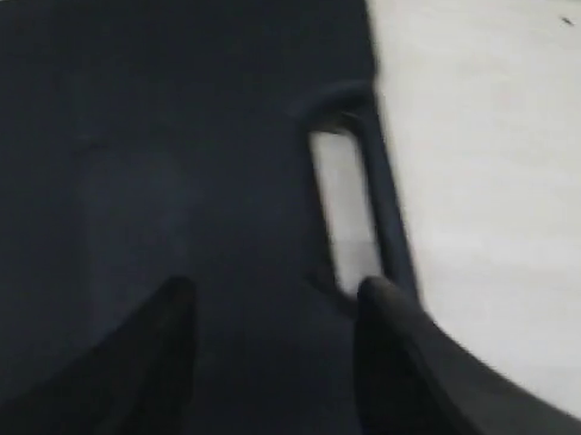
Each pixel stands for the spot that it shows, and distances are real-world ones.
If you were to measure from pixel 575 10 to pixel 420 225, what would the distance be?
16.9cm

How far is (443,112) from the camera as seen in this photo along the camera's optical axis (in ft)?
1.150

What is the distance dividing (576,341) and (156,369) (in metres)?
0.313

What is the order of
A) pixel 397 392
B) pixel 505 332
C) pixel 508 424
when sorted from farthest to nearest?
pixel 505 332 → pixel 397 392 → pixel 508 424

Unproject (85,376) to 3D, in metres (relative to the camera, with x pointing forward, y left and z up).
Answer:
(0.078, 0.027, -0.021)

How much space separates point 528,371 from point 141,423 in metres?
0.303

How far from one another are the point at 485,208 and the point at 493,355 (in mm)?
81

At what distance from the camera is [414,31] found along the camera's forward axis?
0.356 metres

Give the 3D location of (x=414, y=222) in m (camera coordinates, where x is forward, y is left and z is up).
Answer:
(0.339, -0.071, -0.003)

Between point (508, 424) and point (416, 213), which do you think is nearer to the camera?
point (508, 424)

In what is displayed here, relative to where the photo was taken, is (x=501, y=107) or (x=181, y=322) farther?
(x=501, y=107)

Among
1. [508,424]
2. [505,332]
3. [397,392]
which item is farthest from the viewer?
[505,332]

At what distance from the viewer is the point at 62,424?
6.4 centimetres

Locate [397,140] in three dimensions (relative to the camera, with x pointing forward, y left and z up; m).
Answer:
(0.345, -0.062, 0.045)

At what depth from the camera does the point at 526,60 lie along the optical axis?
360mm

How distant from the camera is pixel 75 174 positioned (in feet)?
0.935

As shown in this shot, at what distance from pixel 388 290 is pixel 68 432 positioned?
0.064 metres

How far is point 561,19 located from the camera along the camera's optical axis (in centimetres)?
36.6

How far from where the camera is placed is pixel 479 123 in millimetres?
352

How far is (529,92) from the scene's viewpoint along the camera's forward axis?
35.8 centimetres

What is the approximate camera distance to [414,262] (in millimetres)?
336

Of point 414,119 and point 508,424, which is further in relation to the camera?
point 414,119

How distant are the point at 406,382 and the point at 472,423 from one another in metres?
0.018
